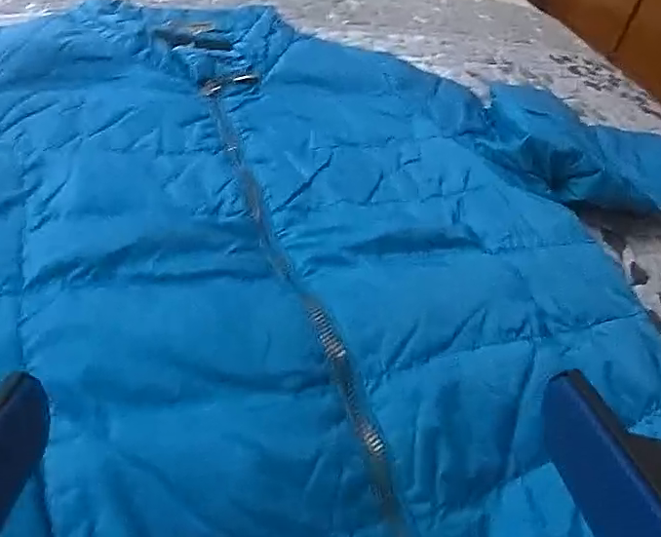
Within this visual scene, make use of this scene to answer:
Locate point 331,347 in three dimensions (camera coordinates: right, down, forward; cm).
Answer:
(0.1, 3.4, 25.8)

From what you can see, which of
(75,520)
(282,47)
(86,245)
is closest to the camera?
(75,520)

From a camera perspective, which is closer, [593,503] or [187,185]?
[593,503]

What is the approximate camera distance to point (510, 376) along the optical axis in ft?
0.894

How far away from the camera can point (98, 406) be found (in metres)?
0.212

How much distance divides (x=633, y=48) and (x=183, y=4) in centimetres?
160.3

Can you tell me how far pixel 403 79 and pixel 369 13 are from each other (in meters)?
0.188

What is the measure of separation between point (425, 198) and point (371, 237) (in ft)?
0.282

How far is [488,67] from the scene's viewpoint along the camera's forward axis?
61.6 cm

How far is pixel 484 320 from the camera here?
11.48 inches

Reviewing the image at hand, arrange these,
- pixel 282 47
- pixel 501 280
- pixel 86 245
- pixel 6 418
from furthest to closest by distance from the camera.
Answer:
pixel 282 47
pixel 501 280
pixel 86 245
pixel 6 418

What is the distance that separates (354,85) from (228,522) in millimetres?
365

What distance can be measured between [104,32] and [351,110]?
20.2 cm

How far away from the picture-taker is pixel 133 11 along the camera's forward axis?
0.465 metres

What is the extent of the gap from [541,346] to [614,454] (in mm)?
217

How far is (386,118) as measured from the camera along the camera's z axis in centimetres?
45.1

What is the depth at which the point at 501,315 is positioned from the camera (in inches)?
11.77

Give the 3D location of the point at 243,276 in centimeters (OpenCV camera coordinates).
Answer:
(-4.1, 0.4, 27.9)

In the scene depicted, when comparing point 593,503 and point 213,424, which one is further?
point 213,424

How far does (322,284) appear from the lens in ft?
0.947

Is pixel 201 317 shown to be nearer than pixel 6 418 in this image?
No

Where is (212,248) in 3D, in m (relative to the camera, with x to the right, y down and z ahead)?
(-0.058, -0.010, 0.290)

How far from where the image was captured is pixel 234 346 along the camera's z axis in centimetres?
24.6
